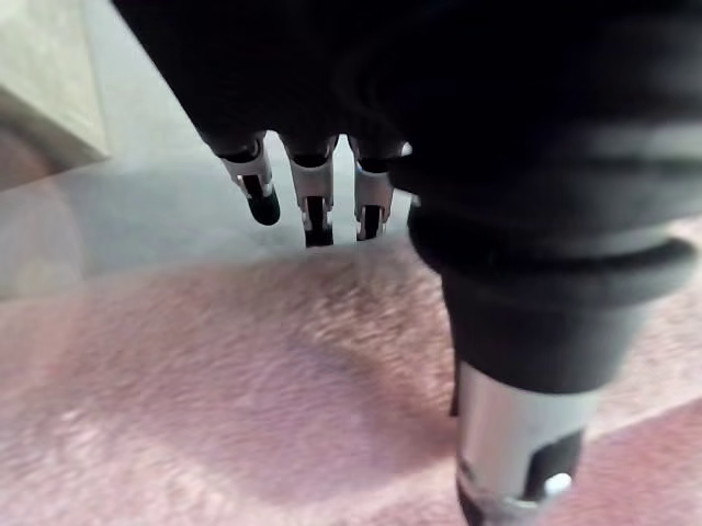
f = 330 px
What's the camera depth reading for point [244, 77]? 7.0 cm
What's the camera depth reading for point [389, 385]? 11.1 cm
What's the camera depth reading for point [505, 295]? 6.6 cm
